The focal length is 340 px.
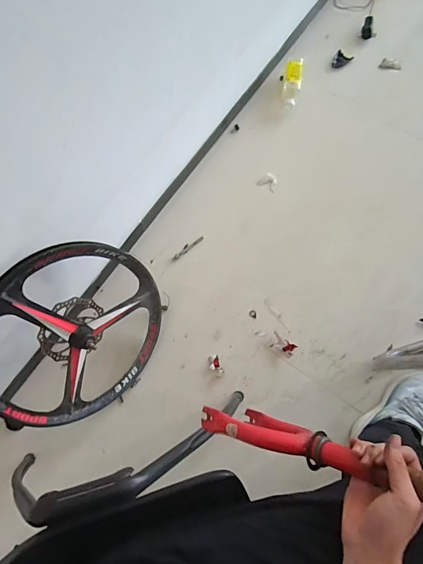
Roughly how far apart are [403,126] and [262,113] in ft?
1.528

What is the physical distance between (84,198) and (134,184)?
0.458ft

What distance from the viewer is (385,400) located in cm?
85.2

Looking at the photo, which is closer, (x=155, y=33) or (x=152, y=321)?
(x=155, y=33)

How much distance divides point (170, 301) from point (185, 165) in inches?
15.09

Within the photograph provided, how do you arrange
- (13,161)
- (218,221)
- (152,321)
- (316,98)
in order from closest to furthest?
(13,161), (152,321), (218,221), (316,98)

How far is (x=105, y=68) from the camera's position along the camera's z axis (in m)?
0.607

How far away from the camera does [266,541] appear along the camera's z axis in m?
0.400

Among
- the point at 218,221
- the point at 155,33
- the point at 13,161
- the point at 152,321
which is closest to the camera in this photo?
the point at 13,161

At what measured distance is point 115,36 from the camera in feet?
1.932

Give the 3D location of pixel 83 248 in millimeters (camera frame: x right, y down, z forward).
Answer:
(-261, -68, 701)

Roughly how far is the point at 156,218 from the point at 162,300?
25.7 centimetres

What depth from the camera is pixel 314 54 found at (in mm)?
1121

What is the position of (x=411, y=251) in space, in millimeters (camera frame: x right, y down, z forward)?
(581, -88, 1000)

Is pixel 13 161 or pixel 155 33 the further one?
pixel 155 33

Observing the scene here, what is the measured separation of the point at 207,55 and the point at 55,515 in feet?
2.925

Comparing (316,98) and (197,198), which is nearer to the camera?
(197,198)

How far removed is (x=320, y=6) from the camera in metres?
1.154

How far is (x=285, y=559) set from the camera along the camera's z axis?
0.381 metres

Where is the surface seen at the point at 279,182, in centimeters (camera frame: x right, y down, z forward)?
(20.4, -29.9, 103.7)

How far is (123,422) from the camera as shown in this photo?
874 millimetres

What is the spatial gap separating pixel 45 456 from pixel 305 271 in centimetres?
83.0

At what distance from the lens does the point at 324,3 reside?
1162 mm
